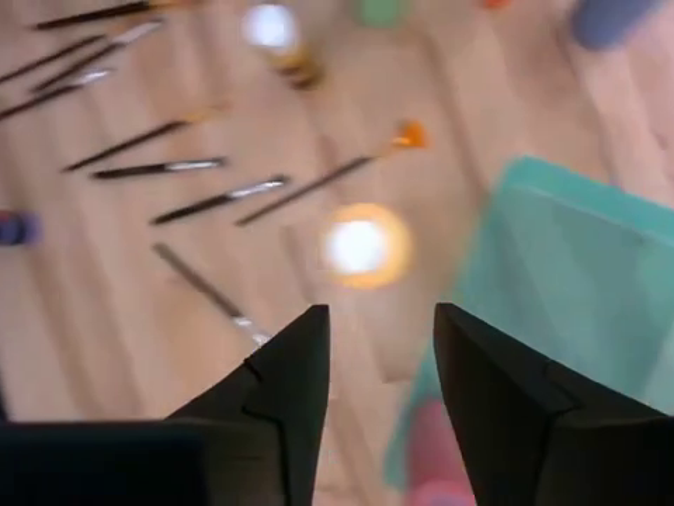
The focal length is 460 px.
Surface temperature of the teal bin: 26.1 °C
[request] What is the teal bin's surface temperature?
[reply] 26.1 °C
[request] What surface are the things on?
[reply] They are on a light wood-look surface.
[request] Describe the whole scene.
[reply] The view looks down past two black gripper fingers at a light wooden surface. Several dark-handled brushes and thin tools lie on the left, with a round yellow-and-white item near the middle. A teal bin with something pink in it is on the right, and a few blurry small containers are along the top.
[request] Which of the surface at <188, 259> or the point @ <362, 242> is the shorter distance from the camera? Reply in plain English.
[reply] Measured from the camera, the closer of the surface at <188, 259> and the point @ <362, 242> is the point @ <362, 242>.
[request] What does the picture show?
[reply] A black gripper is held above a wooden surface with scattered paintbrushes, a round yellow-rimmed item with a white middle, and a teal bin.
